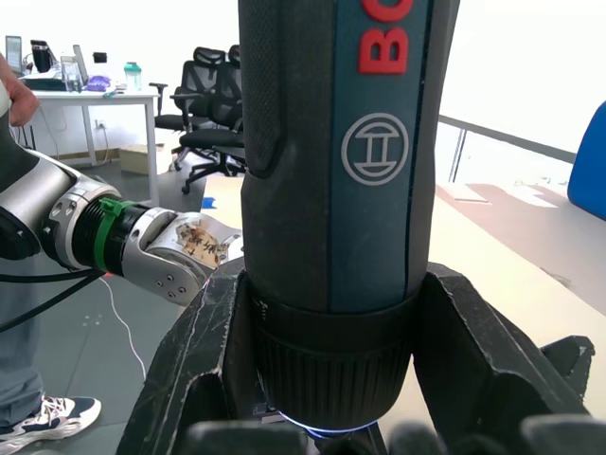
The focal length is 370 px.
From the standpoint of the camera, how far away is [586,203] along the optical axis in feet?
2.03

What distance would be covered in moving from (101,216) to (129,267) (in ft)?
0.14

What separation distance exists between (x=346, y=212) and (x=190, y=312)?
0.111ft

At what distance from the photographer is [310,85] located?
0.06 m

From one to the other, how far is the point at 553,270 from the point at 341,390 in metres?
0.44

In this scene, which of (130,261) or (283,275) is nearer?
(283,275)

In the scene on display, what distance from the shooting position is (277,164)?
62mm

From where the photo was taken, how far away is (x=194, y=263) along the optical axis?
0.792ft

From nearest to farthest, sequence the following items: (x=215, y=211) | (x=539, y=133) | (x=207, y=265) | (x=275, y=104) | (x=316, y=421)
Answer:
(x=275, y=104) < (x=316, y=421) < (x=207, y=265) < (x=215, y=211) < (x=539, y=133)

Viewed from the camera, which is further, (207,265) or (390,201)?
(207,265)

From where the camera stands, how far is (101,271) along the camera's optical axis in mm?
276

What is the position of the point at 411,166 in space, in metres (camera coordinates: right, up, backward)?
(0.018, 0.010, -0.063)

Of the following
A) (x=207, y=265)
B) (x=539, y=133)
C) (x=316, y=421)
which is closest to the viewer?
(x=316, y=421)

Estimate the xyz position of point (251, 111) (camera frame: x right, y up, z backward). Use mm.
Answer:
(-9, 19, -64)

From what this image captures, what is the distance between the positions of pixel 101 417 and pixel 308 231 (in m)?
1.23

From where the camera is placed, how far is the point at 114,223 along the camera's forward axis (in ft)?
0.84

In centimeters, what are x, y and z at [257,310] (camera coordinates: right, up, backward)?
(-1.0, -1.7, -7.7)

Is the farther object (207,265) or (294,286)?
(207,265)

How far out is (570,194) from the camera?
65.6 centimetres

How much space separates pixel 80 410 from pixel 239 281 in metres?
1.20

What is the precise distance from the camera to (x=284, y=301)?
70 millimetres

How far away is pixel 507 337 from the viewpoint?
6.1 centimetres

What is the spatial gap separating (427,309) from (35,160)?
0.980ft
